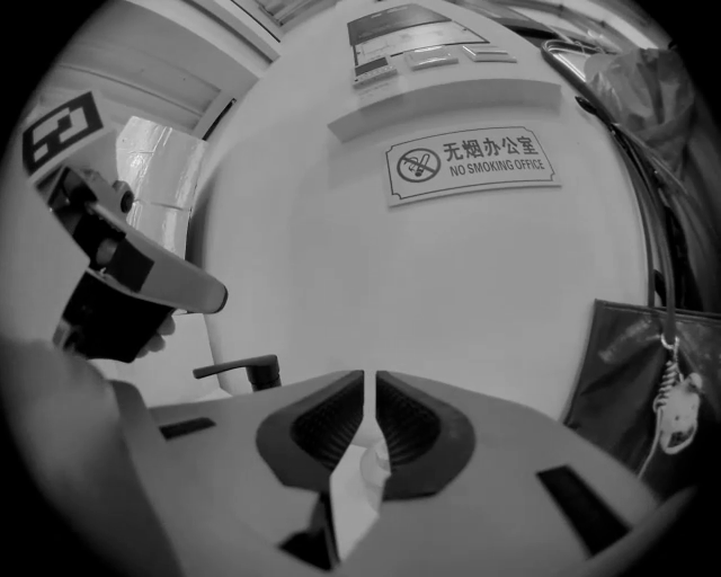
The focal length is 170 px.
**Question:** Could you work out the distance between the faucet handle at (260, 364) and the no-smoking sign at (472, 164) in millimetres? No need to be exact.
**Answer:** Approx. 381 millimetres.

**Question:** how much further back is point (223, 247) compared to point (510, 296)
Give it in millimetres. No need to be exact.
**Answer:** Approx. 242 millimetres.

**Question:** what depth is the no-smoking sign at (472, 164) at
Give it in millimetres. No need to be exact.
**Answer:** Approx. 181 millimetres.

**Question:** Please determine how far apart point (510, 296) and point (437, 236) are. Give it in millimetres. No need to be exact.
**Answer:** Approx. 117 millimetres.

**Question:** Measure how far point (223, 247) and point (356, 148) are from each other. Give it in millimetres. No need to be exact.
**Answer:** Approx. 444 millimetres.

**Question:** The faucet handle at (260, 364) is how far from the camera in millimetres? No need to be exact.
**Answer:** Approx. 177 millimetres.

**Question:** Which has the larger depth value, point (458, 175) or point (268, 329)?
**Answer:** Point (268, 329).

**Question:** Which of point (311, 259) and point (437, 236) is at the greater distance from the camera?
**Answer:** Point (311, 259).

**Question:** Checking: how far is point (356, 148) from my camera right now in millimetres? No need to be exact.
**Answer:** Approx. 255 millimetres.

